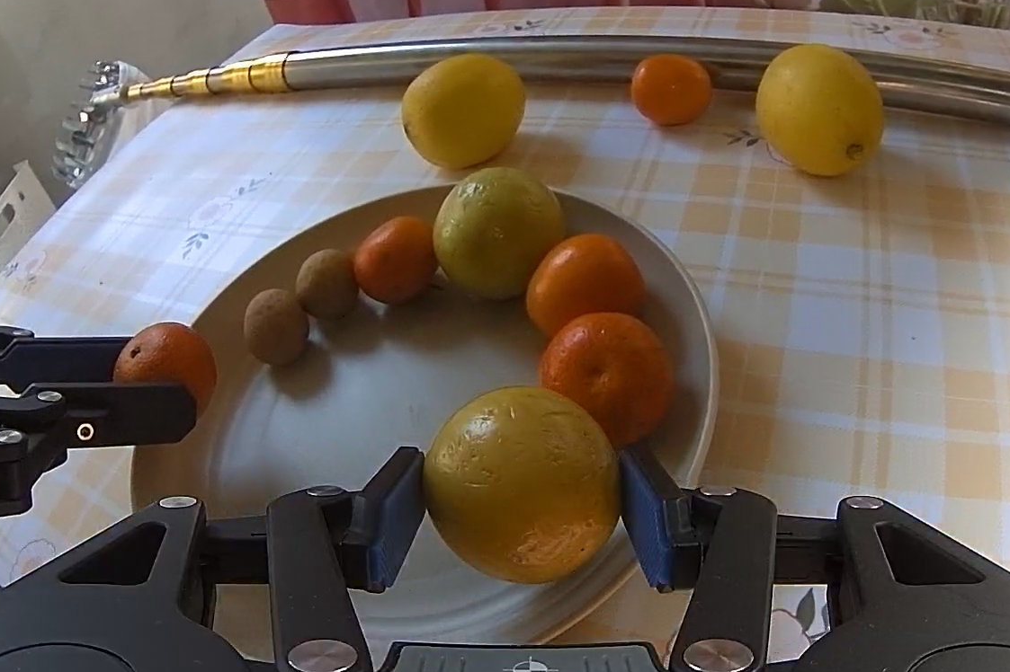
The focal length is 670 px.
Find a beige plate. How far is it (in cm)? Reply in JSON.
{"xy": [385, 374], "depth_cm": 24.0}
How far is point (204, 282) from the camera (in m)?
0.316
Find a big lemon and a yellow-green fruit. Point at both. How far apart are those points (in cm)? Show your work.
Big lemon: at (465, 102), depth ≈ 30.1 cm
Yellow-green fruit: at (520, 471), depth ≈ 11.7 cm
Gap in the image plane ≈ 12.5 cm
Depth gap = 30.1 - 11.7 = 18.4 cm
Distance = √(gap in the image plane² + depth gap²) = √(12.5² + 18.4²) = 22.2 cm
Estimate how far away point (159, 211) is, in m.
0.384
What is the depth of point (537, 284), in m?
0.216
